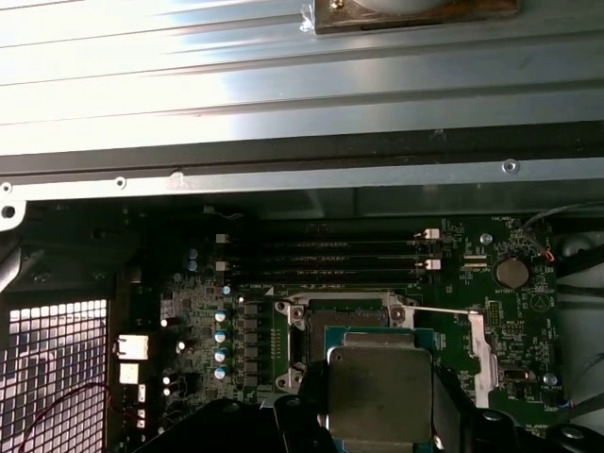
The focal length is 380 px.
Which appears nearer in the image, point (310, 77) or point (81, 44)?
point (310, 77)

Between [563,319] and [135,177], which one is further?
[563,319]

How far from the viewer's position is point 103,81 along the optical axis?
1.117 feet

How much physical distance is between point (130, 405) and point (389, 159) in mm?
259

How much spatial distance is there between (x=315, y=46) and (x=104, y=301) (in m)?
0.257

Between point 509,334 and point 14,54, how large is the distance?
49.7 centimetres

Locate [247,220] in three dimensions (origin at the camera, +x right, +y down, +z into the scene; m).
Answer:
(-0.040, -0.010, 0.285)

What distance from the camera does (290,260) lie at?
0.913 feet

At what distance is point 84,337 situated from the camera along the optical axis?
0.237 metres

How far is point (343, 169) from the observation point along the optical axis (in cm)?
12.7

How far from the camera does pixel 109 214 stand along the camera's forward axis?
216 millimetres

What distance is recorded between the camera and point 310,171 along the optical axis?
0.425ft

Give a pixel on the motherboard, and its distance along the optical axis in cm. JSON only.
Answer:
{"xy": [528, 330], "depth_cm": 25.1}

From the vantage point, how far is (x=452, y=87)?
28.9 centimetres

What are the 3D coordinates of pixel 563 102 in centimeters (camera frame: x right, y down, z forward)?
(19.6, -9.7, 27.4)

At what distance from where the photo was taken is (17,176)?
0.483 feet

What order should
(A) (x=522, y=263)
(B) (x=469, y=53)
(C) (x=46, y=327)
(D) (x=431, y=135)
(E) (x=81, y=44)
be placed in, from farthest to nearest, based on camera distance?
1. (E) (x=81, y=44)
2. (B) (x=469, y=53)
3. (A) (x=522, y=263)
4. (C) (x=46, y=327)
5. (D) (x=431, y=135)

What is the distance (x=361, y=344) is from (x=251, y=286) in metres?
0.143
